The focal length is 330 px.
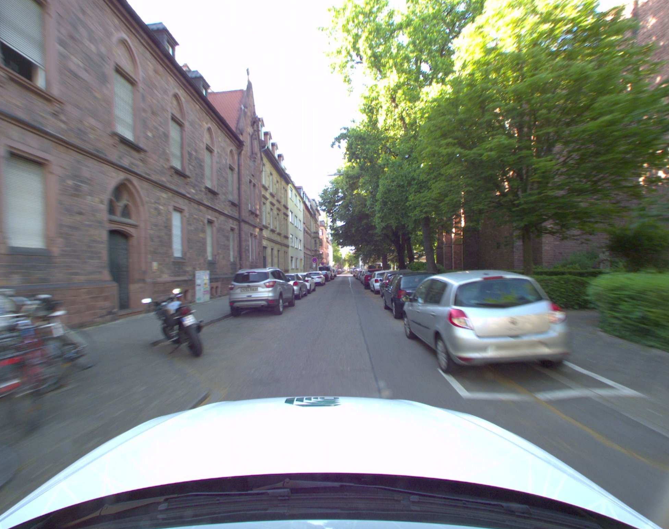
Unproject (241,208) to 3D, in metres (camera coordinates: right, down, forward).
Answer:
(-6.04, -3.56, 20.77)

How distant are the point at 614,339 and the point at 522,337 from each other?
3.61 meters

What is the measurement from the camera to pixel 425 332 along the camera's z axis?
6011 mm

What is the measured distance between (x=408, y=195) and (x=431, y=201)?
12.0ft

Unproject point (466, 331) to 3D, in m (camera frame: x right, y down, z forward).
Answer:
(1.80, 0.92, 4.76)

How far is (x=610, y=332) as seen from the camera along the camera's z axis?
23.3ft

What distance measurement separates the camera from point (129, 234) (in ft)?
34.2

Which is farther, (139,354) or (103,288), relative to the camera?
(103,288)

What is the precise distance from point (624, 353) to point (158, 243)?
12.8 meters

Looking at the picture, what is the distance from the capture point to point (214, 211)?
657 inches

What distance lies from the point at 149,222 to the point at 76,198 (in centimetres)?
315

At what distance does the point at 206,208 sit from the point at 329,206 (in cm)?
2675

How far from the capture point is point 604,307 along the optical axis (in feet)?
24.2

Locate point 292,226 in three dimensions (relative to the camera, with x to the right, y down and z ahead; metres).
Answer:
(-5.34, -4.57, 40.46)

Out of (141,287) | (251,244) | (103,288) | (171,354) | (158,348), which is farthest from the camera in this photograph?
(251,244)

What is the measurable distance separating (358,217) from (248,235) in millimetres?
14757

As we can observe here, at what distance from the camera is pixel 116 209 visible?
9872mm

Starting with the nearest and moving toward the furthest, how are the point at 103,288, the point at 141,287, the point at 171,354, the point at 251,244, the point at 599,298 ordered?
the point at 171,354 → the point at 599,298 → the point at 103,288 → the point at 141,287 → the point at 251,244

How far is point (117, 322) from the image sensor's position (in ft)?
30.2

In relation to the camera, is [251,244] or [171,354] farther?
[251,244]

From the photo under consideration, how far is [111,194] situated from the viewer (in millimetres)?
9411

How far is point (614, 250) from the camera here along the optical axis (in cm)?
1521

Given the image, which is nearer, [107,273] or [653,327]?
[653,327]
